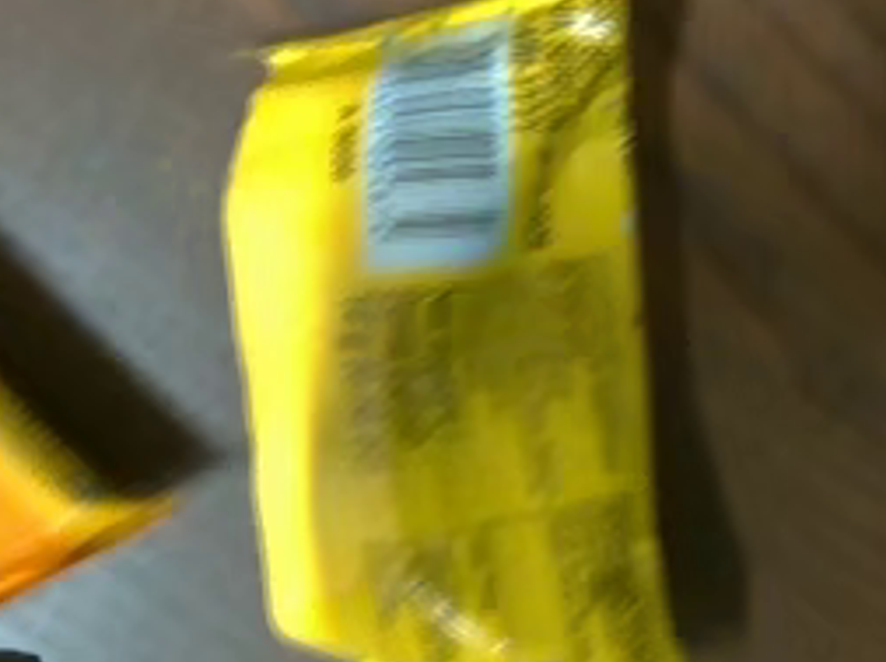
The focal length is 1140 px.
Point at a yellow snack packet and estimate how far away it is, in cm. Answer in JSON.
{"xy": [435, 264], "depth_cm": 13.6}
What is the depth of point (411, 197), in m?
0.13
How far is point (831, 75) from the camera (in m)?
0.17
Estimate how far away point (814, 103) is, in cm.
17.3
